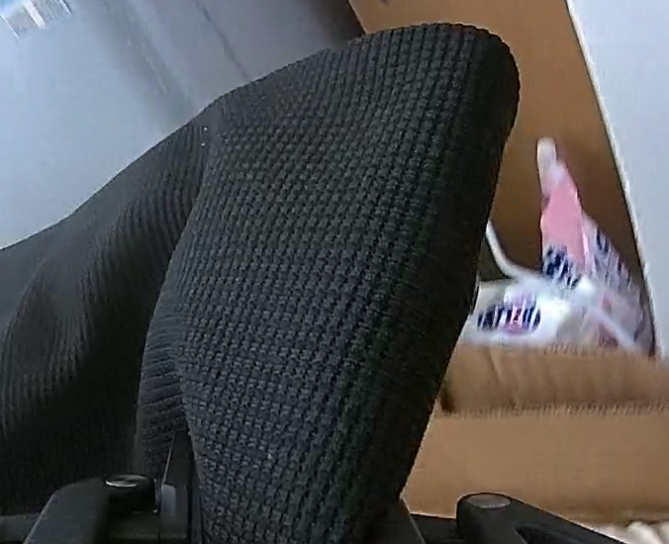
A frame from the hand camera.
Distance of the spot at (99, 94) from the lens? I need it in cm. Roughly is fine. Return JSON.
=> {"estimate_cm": 59}
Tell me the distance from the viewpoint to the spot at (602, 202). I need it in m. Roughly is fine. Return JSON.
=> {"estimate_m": 0.75}
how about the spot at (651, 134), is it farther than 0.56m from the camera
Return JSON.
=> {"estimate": false}
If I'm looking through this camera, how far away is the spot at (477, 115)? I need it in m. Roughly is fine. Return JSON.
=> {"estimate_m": 0.09}
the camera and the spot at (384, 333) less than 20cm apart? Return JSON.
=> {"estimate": true}
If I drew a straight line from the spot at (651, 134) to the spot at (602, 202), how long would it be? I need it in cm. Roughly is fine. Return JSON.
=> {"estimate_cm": 38}
